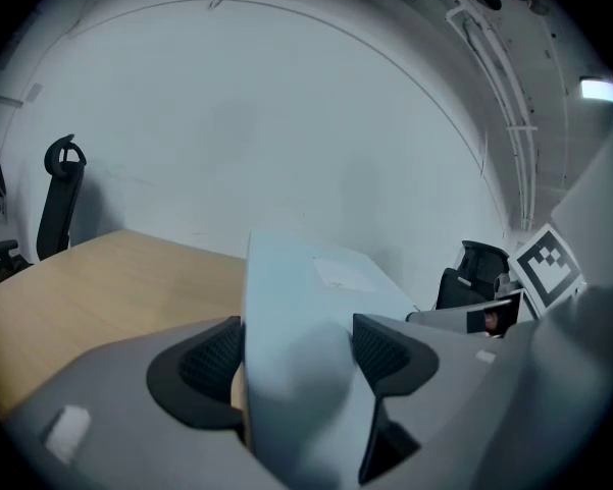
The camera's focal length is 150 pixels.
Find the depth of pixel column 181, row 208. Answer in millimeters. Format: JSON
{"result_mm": 513}

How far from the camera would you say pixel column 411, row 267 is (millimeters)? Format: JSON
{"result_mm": 972}

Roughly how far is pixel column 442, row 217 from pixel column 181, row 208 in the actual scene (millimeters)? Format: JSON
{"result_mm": 1623}

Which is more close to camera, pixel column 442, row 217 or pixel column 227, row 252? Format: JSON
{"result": "pixel column 227, row 252"}

